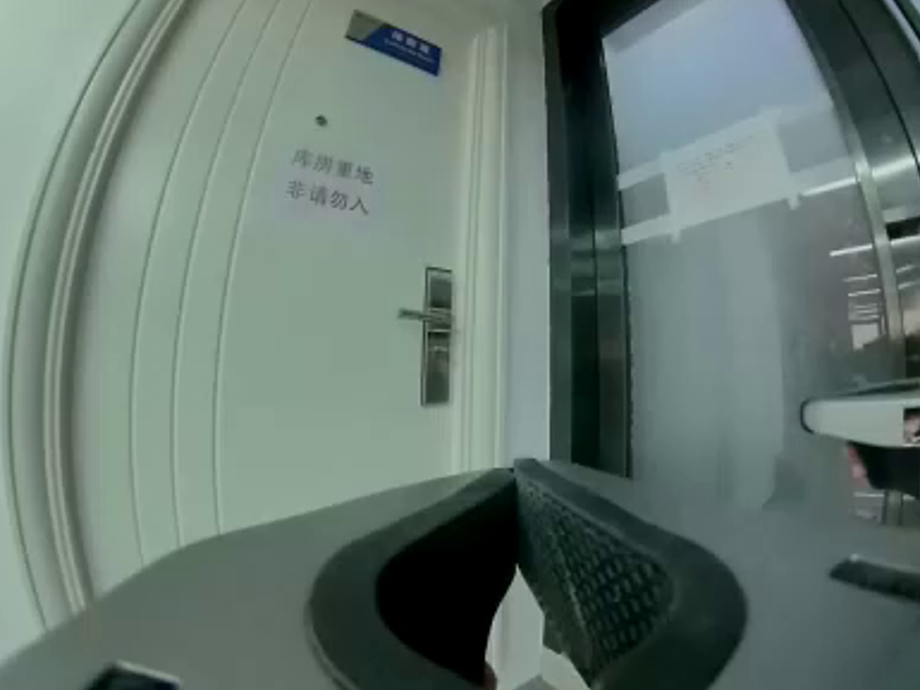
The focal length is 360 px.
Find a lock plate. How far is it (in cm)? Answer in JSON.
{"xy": [436, 337], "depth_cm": 86.8}
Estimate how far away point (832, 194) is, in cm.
65.6
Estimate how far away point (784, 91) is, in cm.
74.1
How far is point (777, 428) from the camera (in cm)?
69.4
